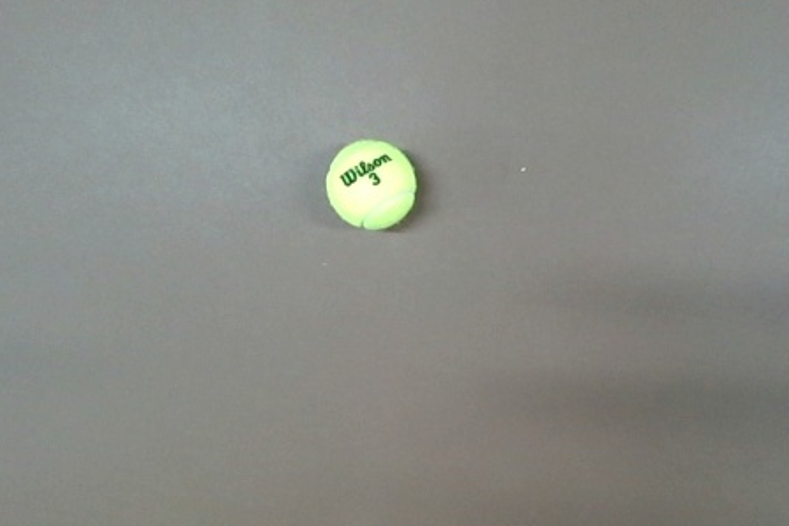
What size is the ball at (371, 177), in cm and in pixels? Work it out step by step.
Actual size ≈ 6.6 cm
Opposite edges: (371, 140), (371, 228)
Size in the image = 228 - 140 = 88 px
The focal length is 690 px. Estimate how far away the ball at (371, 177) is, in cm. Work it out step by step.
Distance = focal length × actual size / size in the image = 690 × 6.6 / 88 = 51.8 cm
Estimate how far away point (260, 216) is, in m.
0.57
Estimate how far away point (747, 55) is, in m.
0.56
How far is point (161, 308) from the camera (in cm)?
58.1
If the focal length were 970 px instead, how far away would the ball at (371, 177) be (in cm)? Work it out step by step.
Distance = focal length × actual size / size in the image = 970 × 6.6 / 88 = 72.8 cm
